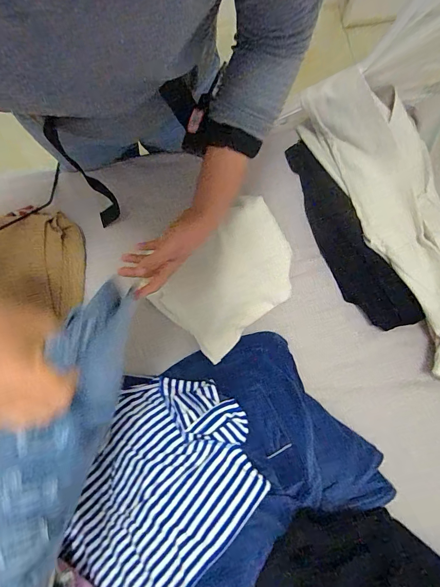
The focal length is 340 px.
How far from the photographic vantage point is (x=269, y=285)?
61.3cm

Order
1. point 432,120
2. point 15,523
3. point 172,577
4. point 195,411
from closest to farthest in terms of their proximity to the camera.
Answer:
point 15,523 → point 172,577 → point 195,411 → point 432,120

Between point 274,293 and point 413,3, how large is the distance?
43.5 cm

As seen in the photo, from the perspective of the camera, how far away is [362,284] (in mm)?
629

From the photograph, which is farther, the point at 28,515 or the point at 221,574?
the point at 221,574

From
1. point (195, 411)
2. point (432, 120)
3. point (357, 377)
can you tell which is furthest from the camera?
point (432, 120)

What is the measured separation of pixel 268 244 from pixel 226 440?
0.33 m

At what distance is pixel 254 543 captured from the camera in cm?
45.4

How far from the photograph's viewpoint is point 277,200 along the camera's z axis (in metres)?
0.70

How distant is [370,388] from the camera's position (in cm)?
61.1

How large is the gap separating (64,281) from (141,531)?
0.42 meters

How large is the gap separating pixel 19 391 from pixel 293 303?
50.8cm

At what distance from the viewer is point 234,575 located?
43.2cm

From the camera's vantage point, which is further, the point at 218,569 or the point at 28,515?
the point at 218,569

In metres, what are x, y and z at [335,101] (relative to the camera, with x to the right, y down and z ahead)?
(0.193, -0.322, 0.575)

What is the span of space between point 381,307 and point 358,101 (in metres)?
0.35

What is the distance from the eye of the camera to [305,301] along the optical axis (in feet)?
2.16

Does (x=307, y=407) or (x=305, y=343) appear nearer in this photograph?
(x=307, y=407)

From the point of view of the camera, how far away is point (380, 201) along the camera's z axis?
0.60 m

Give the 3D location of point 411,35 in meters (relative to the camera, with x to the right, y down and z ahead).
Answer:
(0.280, -0.377, 0.501)

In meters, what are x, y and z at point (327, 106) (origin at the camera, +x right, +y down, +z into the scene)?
(0.183, -0.320, 0.585)

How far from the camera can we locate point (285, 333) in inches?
25.89

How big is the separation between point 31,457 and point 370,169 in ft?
2.12
